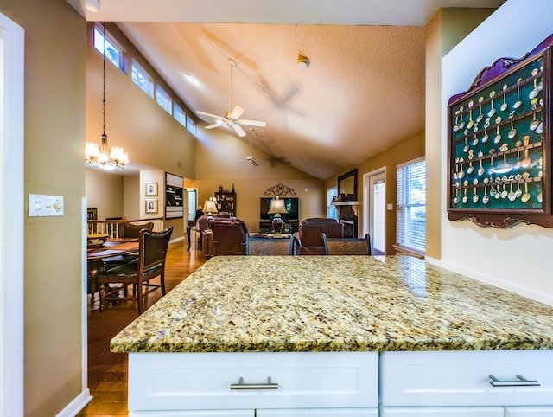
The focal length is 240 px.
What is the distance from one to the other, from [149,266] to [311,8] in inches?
107

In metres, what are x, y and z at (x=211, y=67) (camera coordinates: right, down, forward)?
(-1.21, -2.60, 4.45)

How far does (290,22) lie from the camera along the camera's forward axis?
5.10 feet

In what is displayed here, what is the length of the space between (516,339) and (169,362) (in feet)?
2.94

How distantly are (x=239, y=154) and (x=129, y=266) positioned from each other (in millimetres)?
7136

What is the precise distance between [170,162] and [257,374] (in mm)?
7504

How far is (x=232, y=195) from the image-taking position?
938 cm

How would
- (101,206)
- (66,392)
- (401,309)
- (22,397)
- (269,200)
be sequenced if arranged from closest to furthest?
(401,309) → (22,397) → (66,392) → (101,206) → (269,200)

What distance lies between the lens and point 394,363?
64 centimetres

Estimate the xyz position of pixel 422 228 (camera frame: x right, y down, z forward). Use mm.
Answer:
(1870, 259, 3074)

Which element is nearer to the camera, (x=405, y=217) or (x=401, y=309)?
(x=401, y=309)

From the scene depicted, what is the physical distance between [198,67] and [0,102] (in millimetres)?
4399

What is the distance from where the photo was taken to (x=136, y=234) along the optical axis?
387 cm

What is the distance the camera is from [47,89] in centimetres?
122

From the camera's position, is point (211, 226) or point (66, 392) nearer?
point (66, 392)

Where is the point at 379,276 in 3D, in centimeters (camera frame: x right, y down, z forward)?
(50, 33, 116)

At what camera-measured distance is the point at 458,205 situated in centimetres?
125

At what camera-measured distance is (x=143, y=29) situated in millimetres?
4477

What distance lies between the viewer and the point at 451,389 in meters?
0.64

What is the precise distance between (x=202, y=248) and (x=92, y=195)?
392 cm

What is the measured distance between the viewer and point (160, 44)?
4.70 metres

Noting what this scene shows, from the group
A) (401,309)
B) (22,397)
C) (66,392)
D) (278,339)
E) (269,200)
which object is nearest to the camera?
(278,339)

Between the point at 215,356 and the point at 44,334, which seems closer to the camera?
the point at 215,356
